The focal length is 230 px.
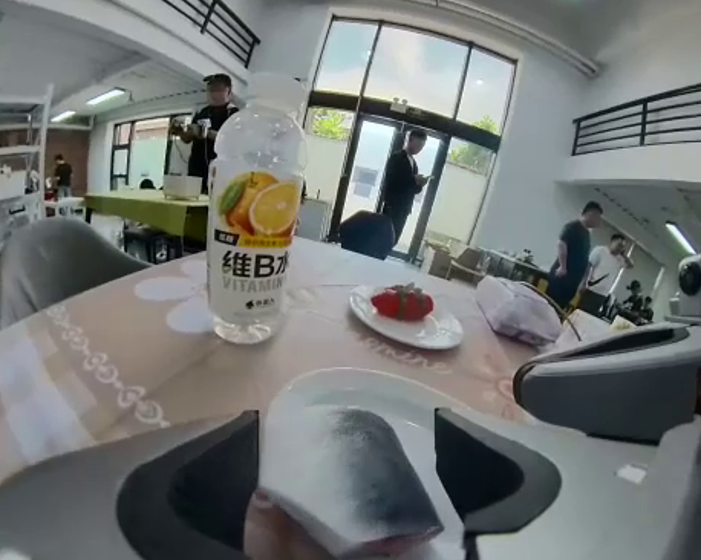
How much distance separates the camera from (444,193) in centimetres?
383.5

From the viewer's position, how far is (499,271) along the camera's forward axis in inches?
109.68

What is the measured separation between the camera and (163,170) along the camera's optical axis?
3.63 meters

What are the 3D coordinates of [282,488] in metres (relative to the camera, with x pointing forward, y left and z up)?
(0.073, 0.030, -0.088)

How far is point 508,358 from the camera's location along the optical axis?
253mm

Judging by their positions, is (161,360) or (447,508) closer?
(447,508)

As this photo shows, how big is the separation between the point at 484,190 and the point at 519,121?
1420mm

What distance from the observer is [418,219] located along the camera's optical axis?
401.6 centimetres

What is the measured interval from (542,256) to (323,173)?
4311 mm

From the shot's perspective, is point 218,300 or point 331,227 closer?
point 218,300

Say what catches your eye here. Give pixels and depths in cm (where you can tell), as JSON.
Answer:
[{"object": "desk", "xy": [94, 374]}, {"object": "soft tissue pack", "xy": [518, 309], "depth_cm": 29.3}, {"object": "clear drink bottle", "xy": [254, 213]}, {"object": "empty white plate", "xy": [392, 378], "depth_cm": 15.9}]

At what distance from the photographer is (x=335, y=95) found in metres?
3.56

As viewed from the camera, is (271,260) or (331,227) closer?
(271,260)

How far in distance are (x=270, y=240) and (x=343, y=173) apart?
13.925 feet

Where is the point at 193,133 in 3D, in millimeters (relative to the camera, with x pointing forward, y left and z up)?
(1544, 1272, 1223)

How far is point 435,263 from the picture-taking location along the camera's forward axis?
339.0 cm

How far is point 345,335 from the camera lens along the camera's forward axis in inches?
8.87

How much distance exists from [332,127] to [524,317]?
4497mm
